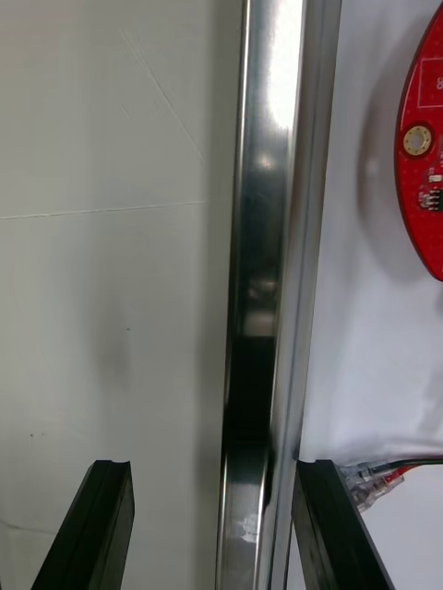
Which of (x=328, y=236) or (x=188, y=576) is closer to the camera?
(x=328, y=236)

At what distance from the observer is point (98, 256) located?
0.108m

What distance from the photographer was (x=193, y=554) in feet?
0.452

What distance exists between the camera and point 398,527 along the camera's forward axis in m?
0.122

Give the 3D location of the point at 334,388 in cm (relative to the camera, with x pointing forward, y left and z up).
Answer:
(11.1, -3.7, -2.9)

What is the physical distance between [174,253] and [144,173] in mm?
23

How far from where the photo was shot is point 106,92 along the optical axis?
96 mm

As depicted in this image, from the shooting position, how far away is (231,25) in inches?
3.46

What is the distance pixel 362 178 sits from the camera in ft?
0.308

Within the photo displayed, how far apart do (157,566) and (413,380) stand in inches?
4.75

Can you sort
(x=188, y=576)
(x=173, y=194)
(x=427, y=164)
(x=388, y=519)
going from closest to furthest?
1. (x=427, y=164)
2. (x=173, y=194)
3. (x=388, y=519)
4. (x=188, y=576)

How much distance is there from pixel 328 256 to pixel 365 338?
2.7 centimetres

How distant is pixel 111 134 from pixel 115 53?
0.76 inches

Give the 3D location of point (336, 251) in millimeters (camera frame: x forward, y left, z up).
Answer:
(100, -34, 12)

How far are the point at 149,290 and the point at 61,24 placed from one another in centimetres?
7.3

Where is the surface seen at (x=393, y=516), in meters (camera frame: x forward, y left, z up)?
(0.121, -0.060, -0.074)

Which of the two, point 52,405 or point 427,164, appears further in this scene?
point 52,405

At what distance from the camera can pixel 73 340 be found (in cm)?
11.7

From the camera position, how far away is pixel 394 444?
113mm

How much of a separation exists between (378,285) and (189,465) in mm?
86

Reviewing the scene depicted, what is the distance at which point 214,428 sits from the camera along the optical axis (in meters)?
0.121

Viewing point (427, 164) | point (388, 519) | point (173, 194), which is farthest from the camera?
point (388, 519)

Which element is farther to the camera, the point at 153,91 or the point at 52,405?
the point at 52,405
